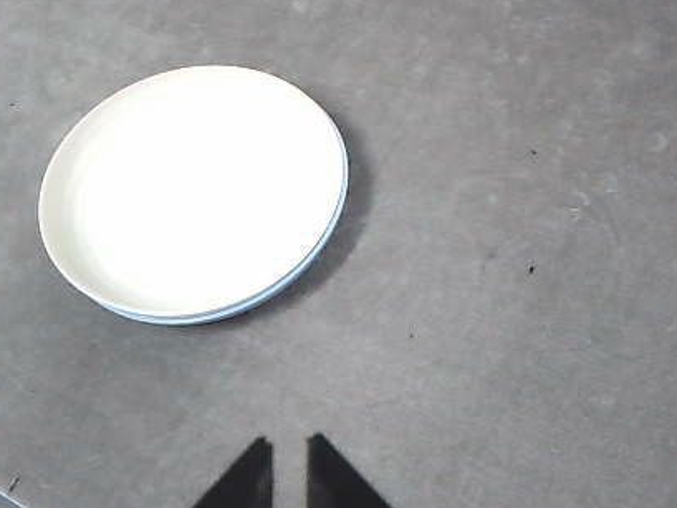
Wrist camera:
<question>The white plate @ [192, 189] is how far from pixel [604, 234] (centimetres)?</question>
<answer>26.3 centimetres</answer>
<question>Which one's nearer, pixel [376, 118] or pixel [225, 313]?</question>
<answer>pixel [225, 313]</answer>
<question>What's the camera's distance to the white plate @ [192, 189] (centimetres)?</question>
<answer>50.7 centimetres</answer>
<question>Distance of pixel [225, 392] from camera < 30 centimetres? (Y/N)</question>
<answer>N</answer>
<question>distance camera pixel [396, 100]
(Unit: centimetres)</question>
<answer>53.4 centimetres</answer>
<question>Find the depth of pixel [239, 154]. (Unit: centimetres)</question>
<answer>51.4 centimetres</answer>
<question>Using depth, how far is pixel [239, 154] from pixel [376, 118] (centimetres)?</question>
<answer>9.9 centimetres</answer>
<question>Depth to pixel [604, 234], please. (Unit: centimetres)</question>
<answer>45.1 centimetres</answer>
